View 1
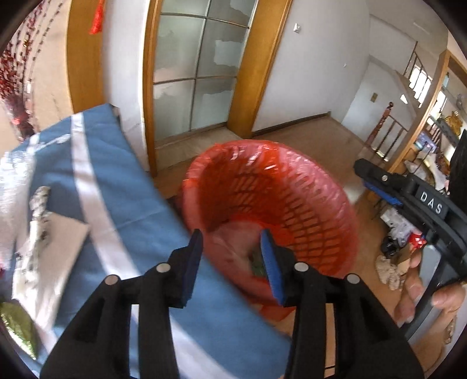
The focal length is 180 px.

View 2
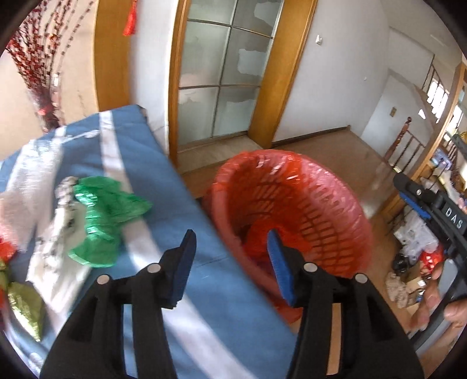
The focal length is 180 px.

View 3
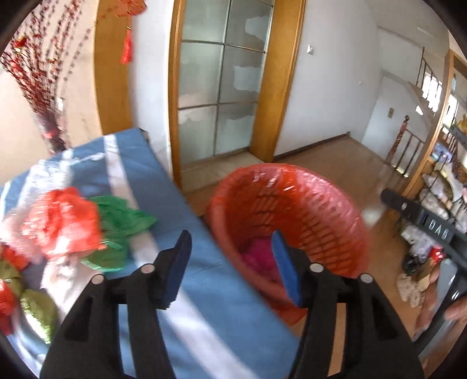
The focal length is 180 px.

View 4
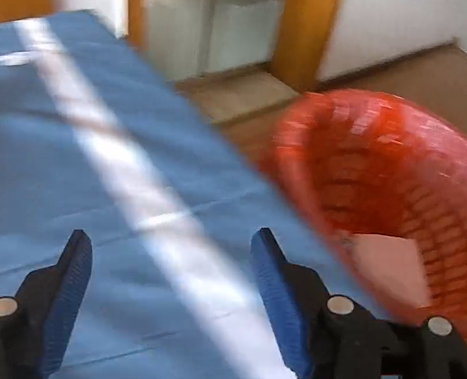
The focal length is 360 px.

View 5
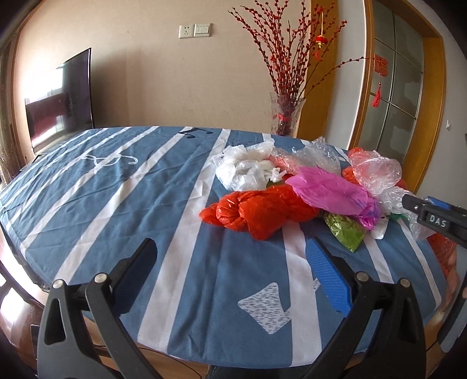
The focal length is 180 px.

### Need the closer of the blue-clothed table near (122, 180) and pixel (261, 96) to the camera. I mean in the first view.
the blue-clothed table near (122, 180)

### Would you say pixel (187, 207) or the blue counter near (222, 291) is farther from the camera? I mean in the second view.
pixel (187, 207)

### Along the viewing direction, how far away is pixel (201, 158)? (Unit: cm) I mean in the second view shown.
147.9 cm

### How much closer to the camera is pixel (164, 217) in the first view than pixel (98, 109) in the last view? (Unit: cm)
71.6 cm

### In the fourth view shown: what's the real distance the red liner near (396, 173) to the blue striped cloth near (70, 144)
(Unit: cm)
37.8 cm

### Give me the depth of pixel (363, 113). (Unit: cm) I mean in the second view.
309.9 cm

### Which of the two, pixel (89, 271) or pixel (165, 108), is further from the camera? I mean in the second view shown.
pixel (165, 108)

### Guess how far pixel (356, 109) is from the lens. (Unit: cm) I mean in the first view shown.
371.0 cm

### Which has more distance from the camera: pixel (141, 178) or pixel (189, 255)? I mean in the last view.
pixel (141, 178)

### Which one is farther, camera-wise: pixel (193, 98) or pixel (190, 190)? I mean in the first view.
pixel (193, 98)

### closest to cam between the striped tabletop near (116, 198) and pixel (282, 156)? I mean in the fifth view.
the striped tabletop near (116, 198)

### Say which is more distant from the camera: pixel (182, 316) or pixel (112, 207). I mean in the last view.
pixel (112, 207)

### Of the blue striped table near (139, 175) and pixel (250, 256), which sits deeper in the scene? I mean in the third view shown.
pixel (250, 256)

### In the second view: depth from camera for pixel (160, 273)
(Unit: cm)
6.9 cm

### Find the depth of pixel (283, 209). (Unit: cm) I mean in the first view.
40.9 cm

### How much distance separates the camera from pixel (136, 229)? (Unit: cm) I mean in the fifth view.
19.8 cm

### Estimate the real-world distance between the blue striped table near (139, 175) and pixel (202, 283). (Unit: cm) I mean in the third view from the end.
21.2 cm

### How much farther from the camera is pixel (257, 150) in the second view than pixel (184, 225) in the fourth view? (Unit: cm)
11.2 cm

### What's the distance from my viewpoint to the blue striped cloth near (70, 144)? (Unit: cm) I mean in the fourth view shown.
23.7 cm

